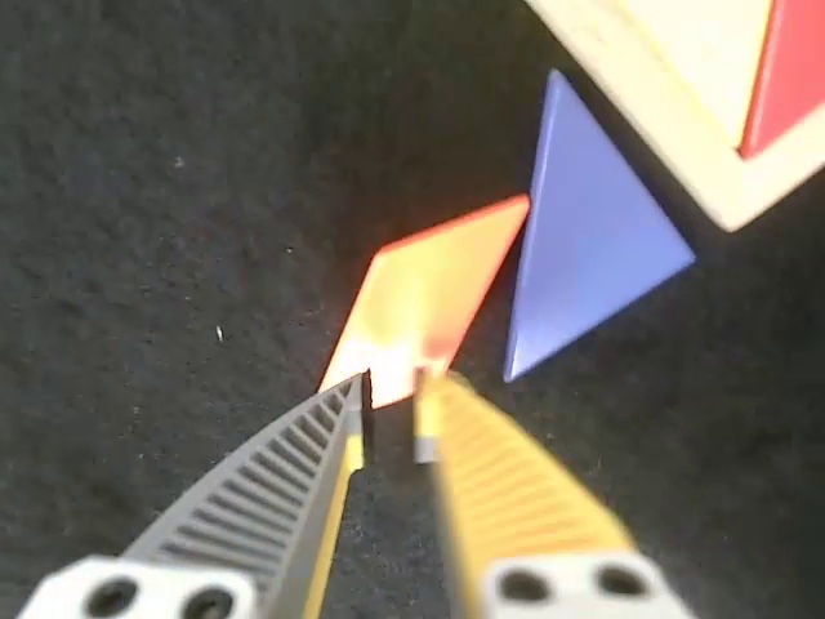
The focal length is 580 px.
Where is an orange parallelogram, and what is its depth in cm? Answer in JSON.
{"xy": [432, 289], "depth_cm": 13.4}
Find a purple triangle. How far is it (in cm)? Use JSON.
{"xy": [588, 239], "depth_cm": 12.7}
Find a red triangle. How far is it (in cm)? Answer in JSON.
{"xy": [789, 78], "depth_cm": 11.2}
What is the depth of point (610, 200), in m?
0.123
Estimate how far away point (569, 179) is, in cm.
12.3
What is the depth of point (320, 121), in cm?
12.5
